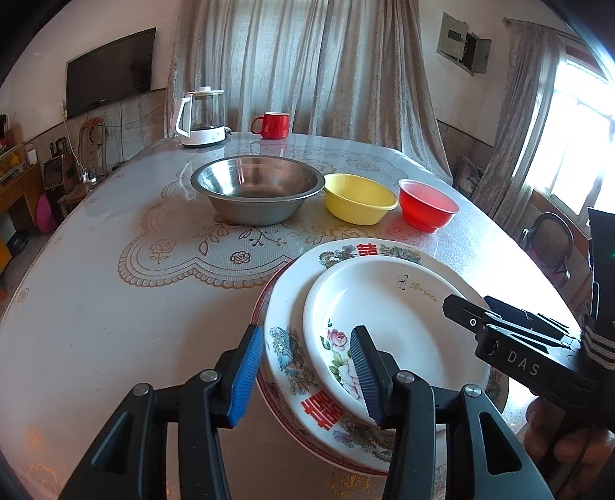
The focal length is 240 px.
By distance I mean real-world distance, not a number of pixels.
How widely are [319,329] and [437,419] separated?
101 millimetres

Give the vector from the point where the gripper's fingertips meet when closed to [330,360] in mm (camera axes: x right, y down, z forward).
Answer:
(17, 25, 15)

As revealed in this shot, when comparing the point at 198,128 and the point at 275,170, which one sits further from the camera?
the point at 198,128

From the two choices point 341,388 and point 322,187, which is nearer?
point 341,388

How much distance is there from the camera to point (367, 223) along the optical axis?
0.316 m

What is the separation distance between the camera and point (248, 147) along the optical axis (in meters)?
0.572

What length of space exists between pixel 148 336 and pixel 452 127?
9.764 ft

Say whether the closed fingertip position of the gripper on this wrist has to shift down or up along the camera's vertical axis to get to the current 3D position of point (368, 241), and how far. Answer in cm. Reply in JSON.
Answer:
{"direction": "up", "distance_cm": 6.1}

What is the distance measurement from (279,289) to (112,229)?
0.906 ft

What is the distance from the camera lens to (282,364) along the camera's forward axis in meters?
0.118

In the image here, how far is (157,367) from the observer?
139mm

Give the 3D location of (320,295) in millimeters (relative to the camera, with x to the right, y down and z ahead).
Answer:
(10, 19, 164)

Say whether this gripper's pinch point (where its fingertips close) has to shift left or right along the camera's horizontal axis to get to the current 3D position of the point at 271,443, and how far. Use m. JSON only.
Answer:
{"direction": "left", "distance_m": 0.021}

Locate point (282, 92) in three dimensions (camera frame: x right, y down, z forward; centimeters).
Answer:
(-17.7, -134.0, 142.9)

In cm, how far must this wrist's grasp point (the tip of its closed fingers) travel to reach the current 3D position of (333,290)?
5.5

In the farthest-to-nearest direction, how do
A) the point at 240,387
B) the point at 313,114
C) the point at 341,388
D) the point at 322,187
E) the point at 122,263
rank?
the point at 313,114 → the point at 322,187 → the point at 122,263 → the point at 341,388 → the point at 240,387

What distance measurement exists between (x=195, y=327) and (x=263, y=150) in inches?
20.49

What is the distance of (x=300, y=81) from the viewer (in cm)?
138.9

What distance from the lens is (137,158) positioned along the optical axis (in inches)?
19.04

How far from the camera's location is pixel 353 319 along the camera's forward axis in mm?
176

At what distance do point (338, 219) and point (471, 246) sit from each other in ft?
0.822

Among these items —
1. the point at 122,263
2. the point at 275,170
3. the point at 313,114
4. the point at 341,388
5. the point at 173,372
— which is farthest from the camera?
the point at 313,114

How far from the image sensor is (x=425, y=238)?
0.331 metres

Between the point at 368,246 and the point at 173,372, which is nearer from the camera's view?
the point at 173,372

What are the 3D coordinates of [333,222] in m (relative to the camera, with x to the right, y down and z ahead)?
(0.038, -0.063, 0.319)

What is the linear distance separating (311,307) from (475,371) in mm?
136

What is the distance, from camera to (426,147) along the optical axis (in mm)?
1659
